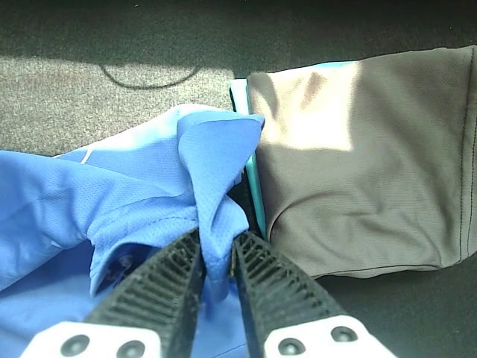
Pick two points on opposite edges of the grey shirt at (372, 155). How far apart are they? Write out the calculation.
Actual size ≈ 15.1 cm
Edge pixels: (361, 59), (386, 272)
Apparent size = sqrt((386 - 361)^2 + (272 - 59)^2) = 214 px
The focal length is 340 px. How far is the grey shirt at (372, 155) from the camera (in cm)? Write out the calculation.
Depth = focal length * actual size / apparent size = 340 * 15.1 / 214 = 24.0 cm
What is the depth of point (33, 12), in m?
0.279
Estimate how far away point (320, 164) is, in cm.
23.2
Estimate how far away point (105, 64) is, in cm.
27.8
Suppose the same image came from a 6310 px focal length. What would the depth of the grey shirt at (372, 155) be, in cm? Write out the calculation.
Depth = focal length * actual size / apparent size = 6310 * 15.1 / 214 = 445.2 cm
